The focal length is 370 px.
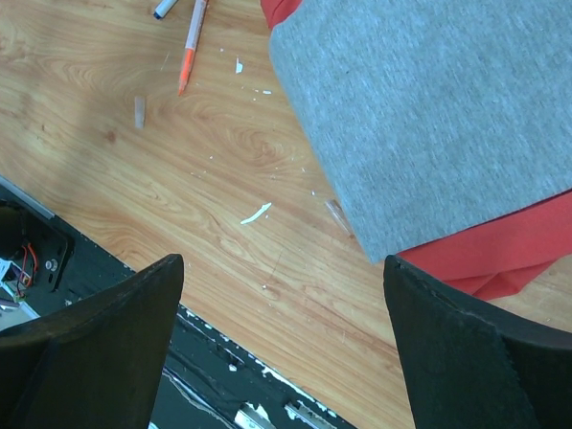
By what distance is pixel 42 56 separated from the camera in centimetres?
47.9

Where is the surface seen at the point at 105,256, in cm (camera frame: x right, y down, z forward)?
(-19.5, 4.5, 40.2)

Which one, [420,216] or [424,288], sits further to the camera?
[420,216]

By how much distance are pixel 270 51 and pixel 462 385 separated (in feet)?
0.91

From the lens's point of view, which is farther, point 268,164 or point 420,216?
point 268,164

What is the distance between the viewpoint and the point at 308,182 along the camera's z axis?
0.991 feet

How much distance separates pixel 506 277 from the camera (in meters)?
0.22

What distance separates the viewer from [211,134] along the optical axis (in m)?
0.35

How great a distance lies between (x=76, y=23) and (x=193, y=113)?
23.4 centimetres

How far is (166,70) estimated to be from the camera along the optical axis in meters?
0.38

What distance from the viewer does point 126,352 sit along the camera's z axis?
3.82 inches

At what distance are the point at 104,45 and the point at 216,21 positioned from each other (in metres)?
0.16

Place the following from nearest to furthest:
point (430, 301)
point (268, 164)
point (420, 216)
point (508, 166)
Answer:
point (430, 301) < point (508, 166) < point (420, 216) < point (268, 164)

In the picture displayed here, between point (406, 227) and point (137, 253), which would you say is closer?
point (406, 227)

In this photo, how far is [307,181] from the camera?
0.993 feet

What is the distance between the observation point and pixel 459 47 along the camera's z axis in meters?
0.22

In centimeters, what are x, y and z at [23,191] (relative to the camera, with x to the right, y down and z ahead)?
(-34.2, -3.1, 48.0)

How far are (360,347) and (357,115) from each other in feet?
0.55

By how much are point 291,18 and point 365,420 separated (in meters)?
0.30

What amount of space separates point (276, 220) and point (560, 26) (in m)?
0.22

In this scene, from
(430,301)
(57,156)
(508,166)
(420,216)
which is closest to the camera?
(430,301)

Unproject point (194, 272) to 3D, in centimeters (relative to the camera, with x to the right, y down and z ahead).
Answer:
(-8.5, 5.4, 34.8)

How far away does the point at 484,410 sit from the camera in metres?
0.07
